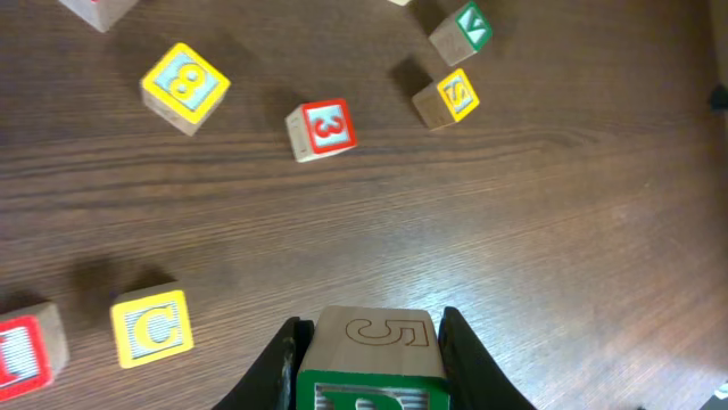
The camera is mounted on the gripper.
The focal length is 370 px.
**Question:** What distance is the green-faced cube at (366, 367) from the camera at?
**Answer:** 0.076 m.

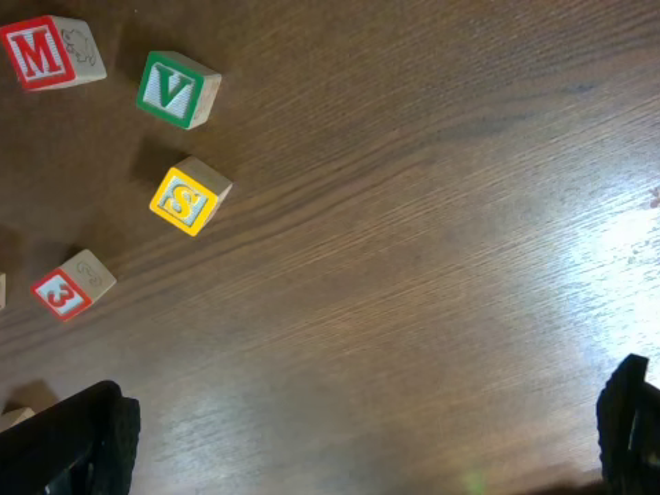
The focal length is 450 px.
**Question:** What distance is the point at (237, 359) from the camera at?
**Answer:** 0.334 m.

